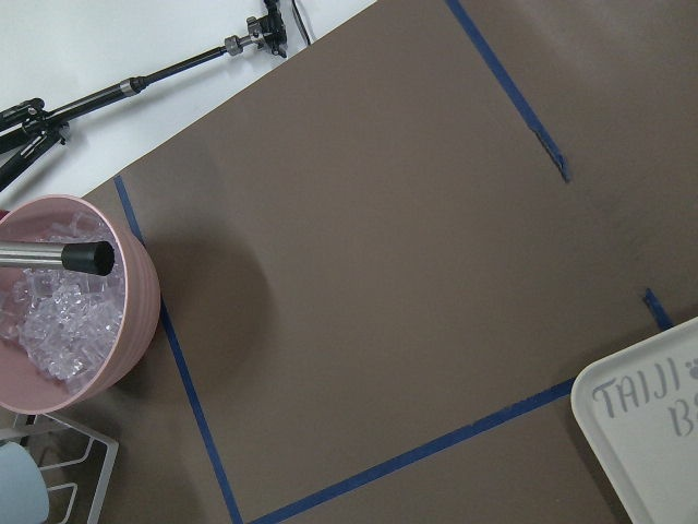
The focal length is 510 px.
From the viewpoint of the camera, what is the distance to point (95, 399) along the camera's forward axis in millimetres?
536

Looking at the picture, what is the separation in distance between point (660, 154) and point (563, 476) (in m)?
0.26

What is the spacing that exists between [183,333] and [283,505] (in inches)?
7.55

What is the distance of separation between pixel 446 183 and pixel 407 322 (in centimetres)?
12.8

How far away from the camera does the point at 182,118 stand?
0.68 metres

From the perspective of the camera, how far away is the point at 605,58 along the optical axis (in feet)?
1.40

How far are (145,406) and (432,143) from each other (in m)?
0.38

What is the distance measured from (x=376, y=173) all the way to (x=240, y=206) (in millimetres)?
145

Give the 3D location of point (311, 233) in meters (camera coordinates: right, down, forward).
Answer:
(-0.037, -0.031, 0.487)

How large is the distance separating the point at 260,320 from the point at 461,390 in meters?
0.20

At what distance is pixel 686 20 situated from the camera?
41.0cm

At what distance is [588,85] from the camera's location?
427 mm

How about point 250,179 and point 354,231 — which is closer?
point 354,231

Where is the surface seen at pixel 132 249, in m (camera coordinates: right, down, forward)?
(-0.192, -0.014, 0.450)

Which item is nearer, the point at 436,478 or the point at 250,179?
the point at 436,478

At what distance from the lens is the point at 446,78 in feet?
1.53

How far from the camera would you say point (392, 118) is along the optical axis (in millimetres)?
479

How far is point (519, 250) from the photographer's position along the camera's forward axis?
424 mm

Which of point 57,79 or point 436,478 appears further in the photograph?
point 57,79

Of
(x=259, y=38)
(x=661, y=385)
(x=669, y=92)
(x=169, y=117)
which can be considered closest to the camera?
(x=661, y=385)

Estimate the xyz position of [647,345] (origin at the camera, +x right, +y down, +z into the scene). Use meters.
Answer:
(0.221, 0.060, 0.377)

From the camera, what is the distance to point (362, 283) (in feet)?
1.52

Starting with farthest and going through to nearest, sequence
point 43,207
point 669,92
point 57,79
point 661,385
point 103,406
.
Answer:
1. point 57,79
2. point 103,406
3. point 43,207
4. point 669,92
5. point 661,385
